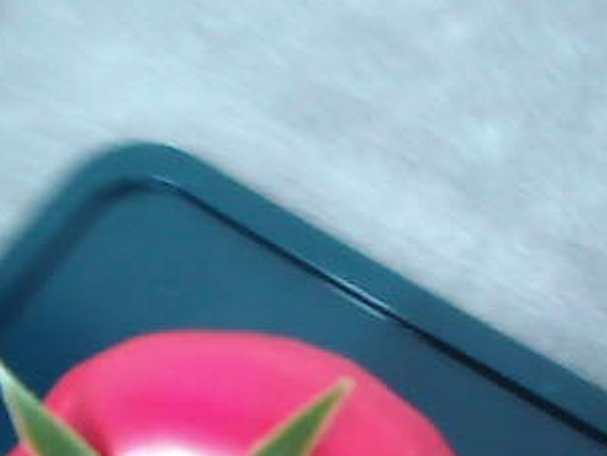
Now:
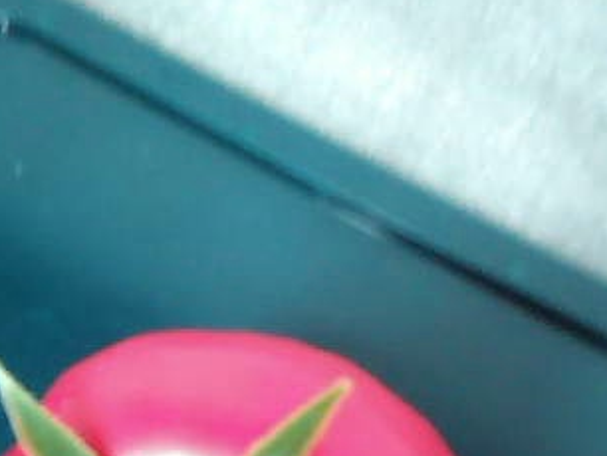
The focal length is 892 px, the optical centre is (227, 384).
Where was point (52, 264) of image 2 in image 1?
hidden
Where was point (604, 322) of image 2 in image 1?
out of view
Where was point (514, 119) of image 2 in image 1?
[548, 269]
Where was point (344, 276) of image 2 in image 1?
[418, 384]
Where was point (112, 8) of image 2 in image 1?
[239, 172]
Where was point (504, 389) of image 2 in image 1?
out of view
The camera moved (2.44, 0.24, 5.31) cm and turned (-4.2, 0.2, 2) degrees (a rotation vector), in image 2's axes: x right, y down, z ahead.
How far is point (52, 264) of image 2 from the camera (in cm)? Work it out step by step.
Same point in image 1: hidden, so can't triangulate
Depth ≈ 17.3 cm
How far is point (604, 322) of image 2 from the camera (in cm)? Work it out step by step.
Same point in image 1: out of view, so can't triangulate
Depth ≈ 15.9 cm
